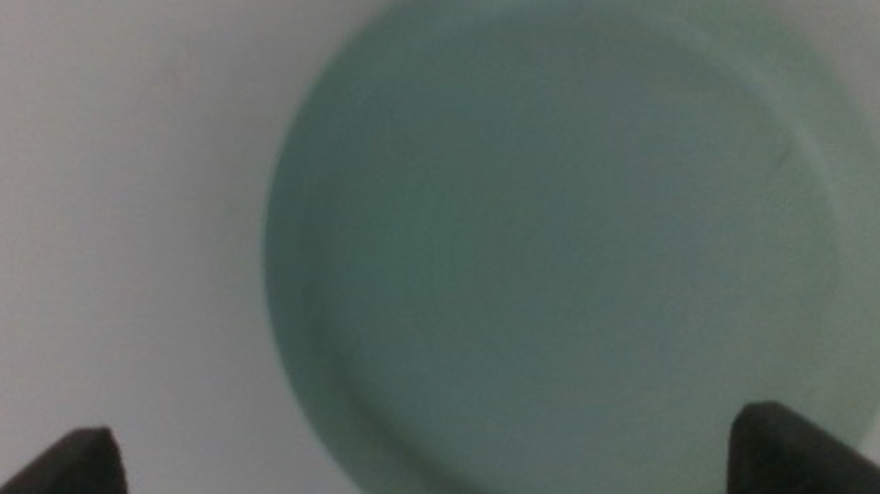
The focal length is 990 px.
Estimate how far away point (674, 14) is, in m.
0.308
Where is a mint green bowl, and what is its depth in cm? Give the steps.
Position in the image: (587, 251)
Edge pixels: (346, 469), (811, 55)
Apparent size = sqrt((811 - 346)**2 + (469 - 55)**2) = 623 px
Actual size ~ 19.2 cm
Depth = focal length * actual size / apparent size = 990 * 19.2 / 623 = 30.5 cm
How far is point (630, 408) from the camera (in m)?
0.290
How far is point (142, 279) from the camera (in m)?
0.286
